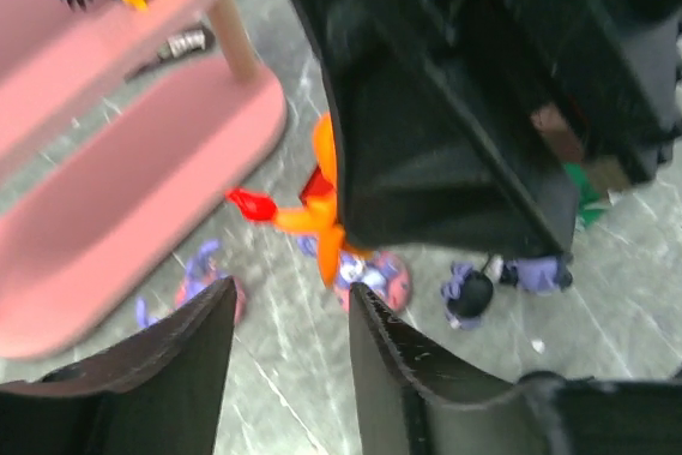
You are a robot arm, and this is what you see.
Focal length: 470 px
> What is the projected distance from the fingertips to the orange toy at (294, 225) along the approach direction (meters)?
0.044 meters
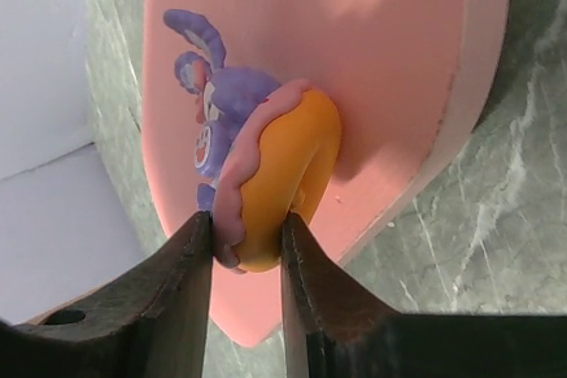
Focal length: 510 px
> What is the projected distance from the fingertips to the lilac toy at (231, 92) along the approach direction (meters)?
0.034 meters
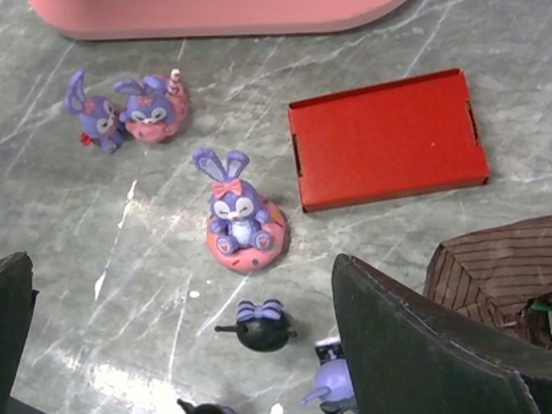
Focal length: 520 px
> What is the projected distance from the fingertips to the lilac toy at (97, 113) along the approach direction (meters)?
0.253 meters
